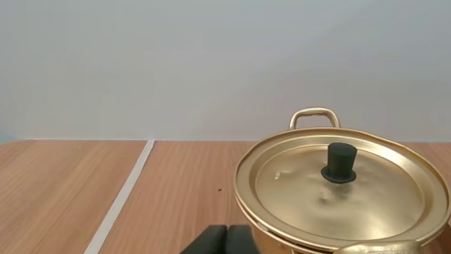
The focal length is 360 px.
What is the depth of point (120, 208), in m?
0.363
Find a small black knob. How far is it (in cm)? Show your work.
Position in the image: (338, 161)
Edges: (337, 183), (340, 142)
Apparent size = sqrt((340 - 337)**2 + (183 - 142)**2) = 41 px
Actual size ~ 3.2 cm
Depth = focal length * actual size / apparent size = 360 * 3.2 / 41 = 28.1 cm
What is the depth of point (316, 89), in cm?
46.0
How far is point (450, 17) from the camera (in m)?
0.417
